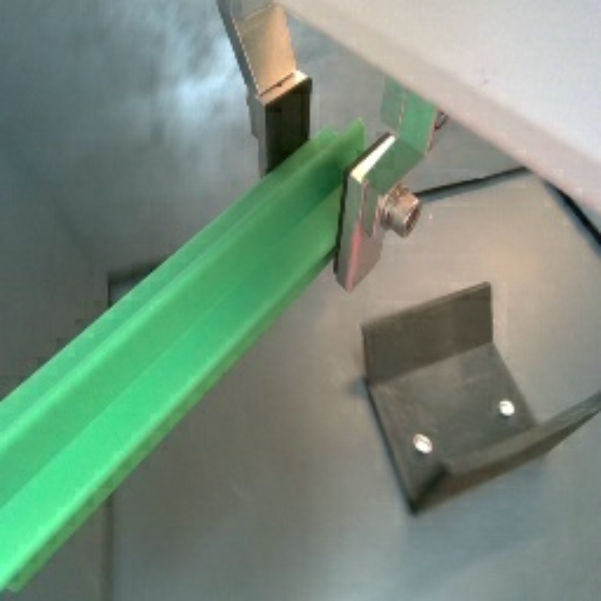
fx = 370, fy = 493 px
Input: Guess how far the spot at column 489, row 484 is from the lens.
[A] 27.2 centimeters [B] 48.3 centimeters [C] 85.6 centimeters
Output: A
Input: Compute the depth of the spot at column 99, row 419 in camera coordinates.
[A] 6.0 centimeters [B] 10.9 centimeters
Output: B
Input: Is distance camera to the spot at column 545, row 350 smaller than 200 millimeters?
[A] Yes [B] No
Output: B
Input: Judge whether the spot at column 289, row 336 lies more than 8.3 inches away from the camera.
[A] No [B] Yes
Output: B
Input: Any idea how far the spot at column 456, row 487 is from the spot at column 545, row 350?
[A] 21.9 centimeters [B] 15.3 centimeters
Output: B
